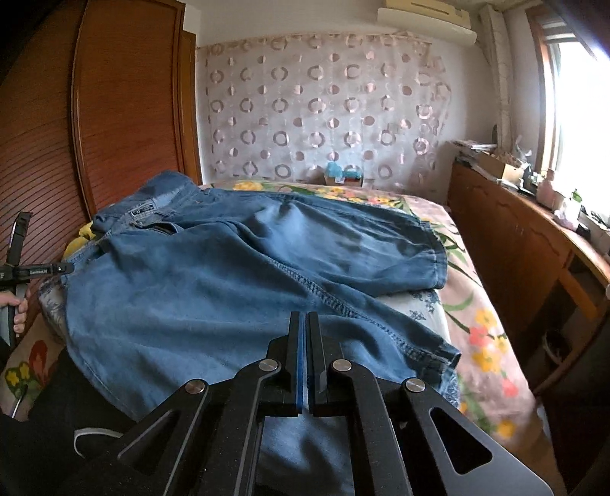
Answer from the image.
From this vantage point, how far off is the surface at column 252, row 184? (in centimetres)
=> about 149.3 centimetres
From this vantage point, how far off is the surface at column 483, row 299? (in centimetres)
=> about 61.2 centimetres
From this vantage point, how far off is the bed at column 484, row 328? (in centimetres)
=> about 51.8 centimetres
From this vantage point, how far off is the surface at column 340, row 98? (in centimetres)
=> about 169.0 centimetres
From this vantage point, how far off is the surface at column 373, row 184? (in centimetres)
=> about 201.2 centimetres
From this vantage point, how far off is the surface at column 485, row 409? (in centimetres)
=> about 33.1 centimetres
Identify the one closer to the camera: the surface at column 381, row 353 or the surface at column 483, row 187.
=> the surface at column 381, row 353
